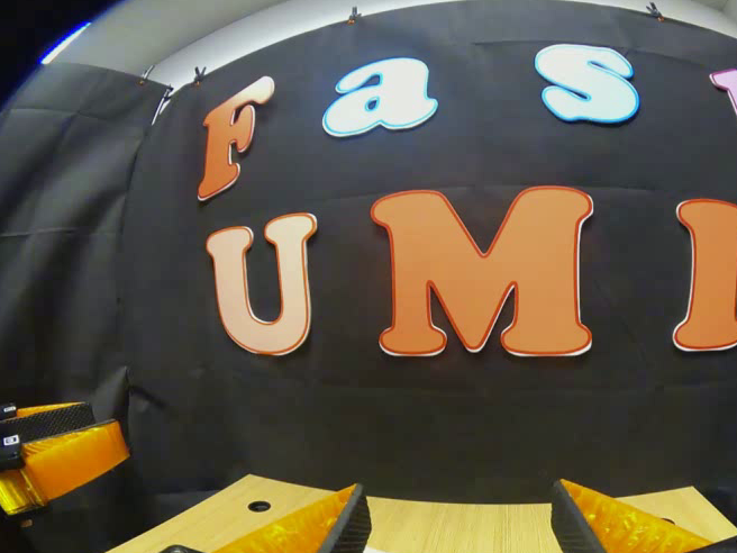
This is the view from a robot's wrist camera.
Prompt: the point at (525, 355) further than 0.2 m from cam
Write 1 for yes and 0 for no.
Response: 1

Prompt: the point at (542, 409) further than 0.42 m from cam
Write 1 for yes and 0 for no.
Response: 1

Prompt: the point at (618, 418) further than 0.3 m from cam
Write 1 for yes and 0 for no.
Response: 1

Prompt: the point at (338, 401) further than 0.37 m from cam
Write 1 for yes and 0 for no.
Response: 1

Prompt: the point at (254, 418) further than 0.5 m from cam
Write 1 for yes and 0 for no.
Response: 1

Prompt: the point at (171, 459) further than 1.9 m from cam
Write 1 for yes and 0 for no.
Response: 0

